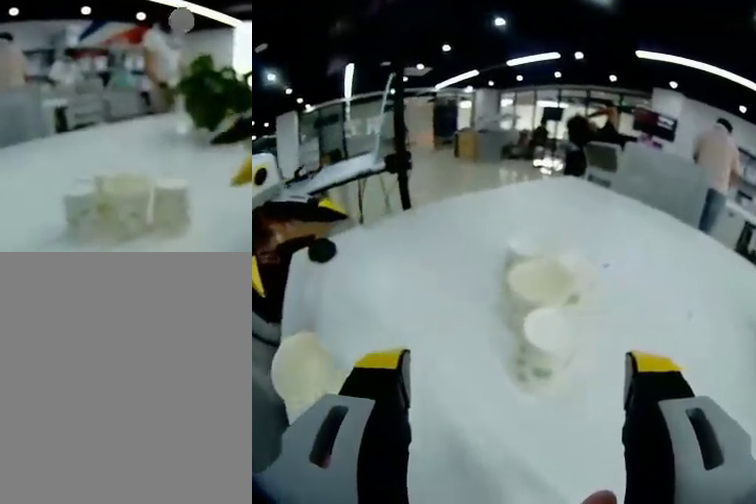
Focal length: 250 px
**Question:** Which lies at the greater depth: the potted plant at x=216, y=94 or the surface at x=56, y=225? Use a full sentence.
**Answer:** In terms of distance to the camera, between the potted plant at x=216, y=94 and the surface at x=56, y=225 the larger belongs to the potted plant at x=216, y=94.

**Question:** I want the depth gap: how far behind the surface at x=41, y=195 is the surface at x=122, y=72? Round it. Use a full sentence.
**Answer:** The offset in depth of the surface at x=122, y=72 relative to the surface at x=41, y=195 is 376 centimeters.

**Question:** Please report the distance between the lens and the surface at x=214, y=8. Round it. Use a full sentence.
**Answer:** The image puts the surface at x=214, y=8 at a depth of 502 centimeters.

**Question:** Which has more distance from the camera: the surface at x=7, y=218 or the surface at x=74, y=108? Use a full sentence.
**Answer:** Measured from the camera, the farther of the surface at x=74, y=108 and the surface at x=7, y=218 is the surface at x=74, y=108.

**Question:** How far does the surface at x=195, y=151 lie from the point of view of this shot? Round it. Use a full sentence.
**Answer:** The depth of the surface at x=195, y=151 is 79 centimeters.

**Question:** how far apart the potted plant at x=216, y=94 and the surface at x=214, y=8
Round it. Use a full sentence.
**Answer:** The estimated distance from the surface at x=214, y=8 to the potted plant at x=216, y=94 is 527 centimeters.

